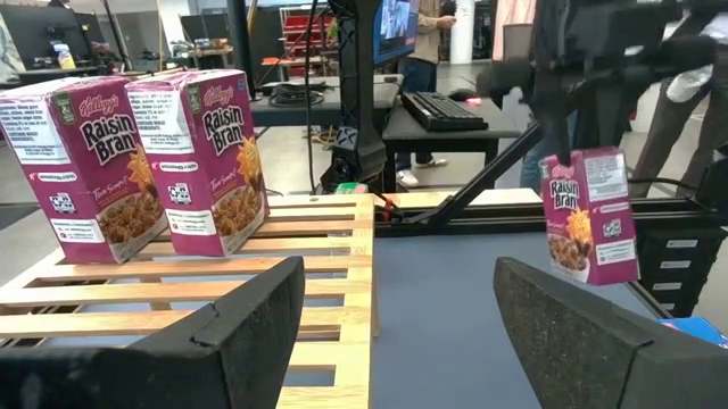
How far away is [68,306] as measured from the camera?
0.244 m

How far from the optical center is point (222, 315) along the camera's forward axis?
0.226 feet

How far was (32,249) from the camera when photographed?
2333 millimetres

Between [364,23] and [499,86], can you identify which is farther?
[364,23]

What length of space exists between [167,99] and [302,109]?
760mm

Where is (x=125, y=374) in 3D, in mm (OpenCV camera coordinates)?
(-26, 18, 39)

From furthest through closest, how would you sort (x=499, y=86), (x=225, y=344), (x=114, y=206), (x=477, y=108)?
(x=477, y=108) → (x=499, y=86) → (x=114, y=206) → (x=225, y=344)

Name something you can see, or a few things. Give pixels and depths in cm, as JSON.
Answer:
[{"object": "box", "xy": [587, 227], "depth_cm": 32.1}]

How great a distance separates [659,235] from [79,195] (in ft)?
2.427

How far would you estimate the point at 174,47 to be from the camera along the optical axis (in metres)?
4.937

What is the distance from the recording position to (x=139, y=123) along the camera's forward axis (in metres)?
0.224

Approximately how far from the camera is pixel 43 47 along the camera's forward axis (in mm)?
3415

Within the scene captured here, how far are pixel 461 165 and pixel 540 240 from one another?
8.712 ft

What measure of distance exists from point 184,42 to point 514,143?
561.6cm

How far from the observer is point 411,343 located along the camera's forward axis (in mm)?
404

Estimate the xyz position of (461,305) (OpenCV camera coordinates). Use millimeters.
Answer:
(116, 120, 454)

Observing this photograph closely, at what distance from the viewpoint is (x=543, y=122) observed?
344 millimetres

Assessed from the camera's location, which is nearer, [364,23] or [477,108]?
[364,23]
